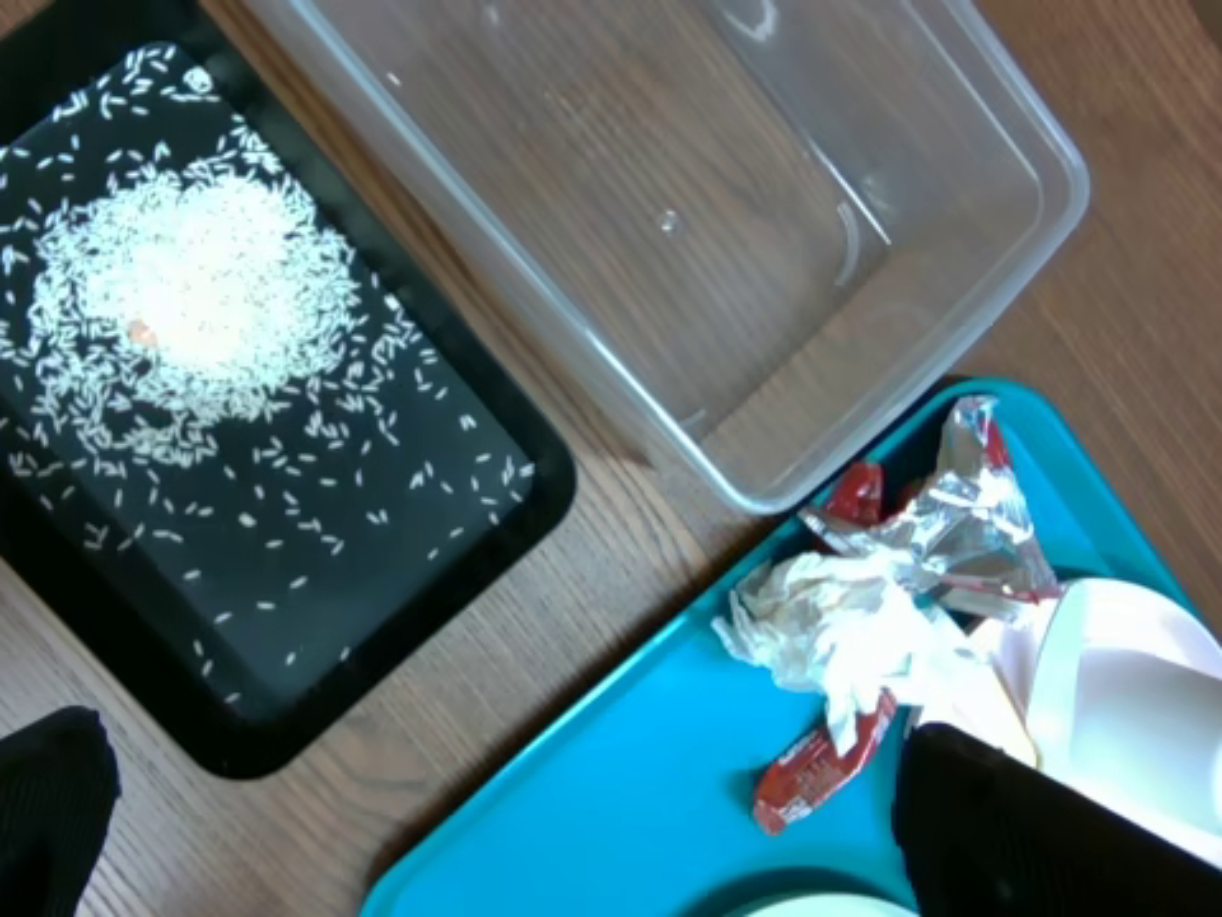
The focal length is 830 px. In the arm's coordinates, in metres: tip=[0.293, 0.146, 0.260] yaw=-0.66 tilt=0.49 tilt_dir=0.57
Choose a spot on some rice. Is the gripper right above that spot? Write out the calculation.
Rice: at (202, 266)
Where the gripper would land: (396, 540)
Offset right in the image ≈ -0.082 m
Offset up in the image ≈ 0.115 m
Image right, in the arm's axes = (cos(yaw), sin(yaw)) = (cos(-0.66), sin(-0.66)) = (0.790, -0.613)
Image up, in the arm's axes = (-sin(yaw), cos(yaw)) = (0.613, 0.790)
Move = offset right * image right + offset up * image up = -0.082 * (0.790, -0.613) + 0.115 * (0.613, 0.790) = (0.006, 0.141) m
Target = tip + move = (0.293, 0.146) + (0.006, 0.141) = (0.299, 0.287) m
Distance to move = sqrt(0.006^2 + 0.141^2) = 0.141 m
Lined up (within 0.02 m)? 0.141 >= 0.02, so no
